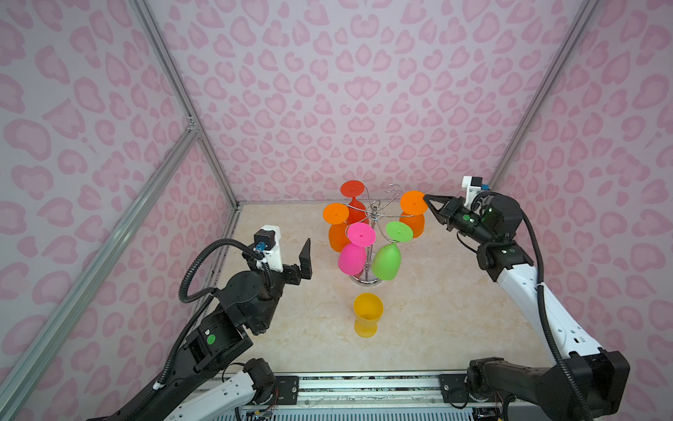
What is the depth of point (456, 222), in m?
0.645
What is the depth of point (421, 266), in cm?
101.4
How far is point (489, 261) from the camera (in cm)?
55.8
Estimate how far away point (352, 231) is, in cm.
69.1
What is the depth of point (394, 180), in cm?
117.9
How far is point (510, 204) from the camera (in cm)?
55.2
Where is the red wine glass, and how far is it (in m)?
(353, 189), 0.815 m
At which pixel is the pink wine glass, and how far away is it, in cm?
(361, 235), 68.9 cm
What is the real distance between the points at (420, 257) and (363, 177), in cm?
42.1
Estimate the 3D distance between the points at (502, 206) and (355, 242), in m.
0.336
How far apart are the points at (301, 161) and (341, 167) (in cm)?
16.7
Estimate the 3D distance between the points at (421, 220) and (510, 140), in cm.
55.9
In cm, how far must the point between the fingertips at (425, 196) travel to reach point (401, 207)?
7.2
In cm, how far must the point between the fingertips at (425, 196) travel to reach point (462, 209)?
10.7
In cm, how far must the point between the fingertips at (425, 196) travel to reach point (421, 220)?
11.8
